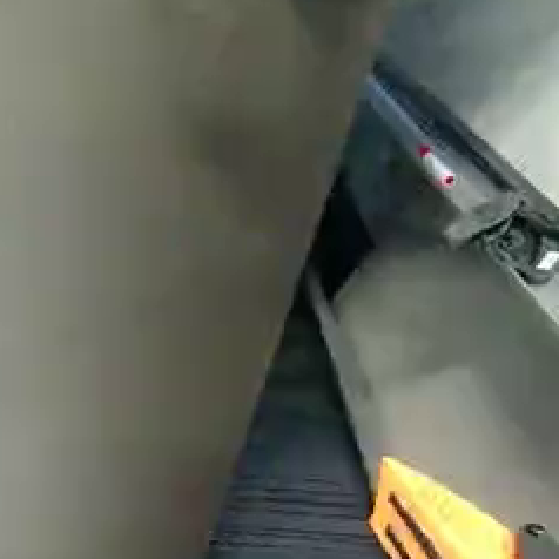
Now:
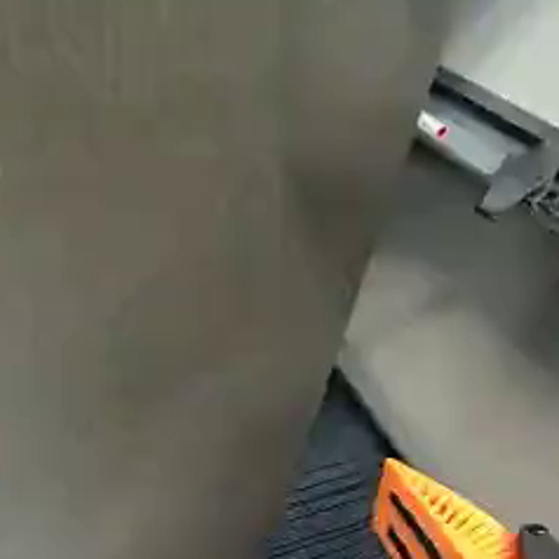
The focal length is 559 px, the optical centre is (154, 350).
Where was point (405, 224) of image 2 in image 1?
[437, 279]
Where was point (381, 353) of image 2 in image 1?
[390, 396]
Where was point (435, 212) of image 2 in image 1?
[463, 271]
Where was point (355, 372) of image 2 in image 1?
[363, 408]
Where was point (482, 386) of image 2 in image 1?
[460, 436]
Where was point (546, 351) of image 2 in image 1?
[516, 407]
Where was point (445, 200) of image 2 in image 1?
[472, 261]
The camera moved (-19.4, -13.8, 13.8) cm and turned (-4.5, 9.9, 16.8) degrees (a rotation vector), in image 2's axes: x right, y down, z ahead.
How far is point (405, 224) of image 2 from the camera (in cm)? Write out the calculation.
Same point in image 1: (437, 279)
Lens distortion: small
Corrected for the turn = (437, 279) rotated by (4.5, -9.9, -16.8) degrees = (293, 178)
Parallax in x = 293 - 405 = -112 px
Pixels from centre = 293 - 154 = 139 px
Depth = (focal length × move right - pixels from centre × move ahead) / parallax = (559 × (-19.4) - 139 × 13.8) / (-112) = (-10844.6 - 1918.2) / (-112) = -12762.8 / (-112) = 114.0 cm
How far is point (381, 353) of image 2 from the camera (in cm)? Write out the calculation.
Same point in image 1: (390, 396)
Lens distortion: small
Corrected for the turn = (390, 396) rotated by (4.5, -9.9, -16.8) degrees = (281, 298)
Parallax in x = 281 - 381 = -100 px
Pixels from centre = 281 - 154 = 127 px
Depth = (focal length × move right - pixels from centre × move ahead) / parallax = (559 × (-19.4) - 127 × 13.8) / (-100) = (-10844.6 - 1752.6) / (-100) = -12597.2 / (-100) = 126.0 cm
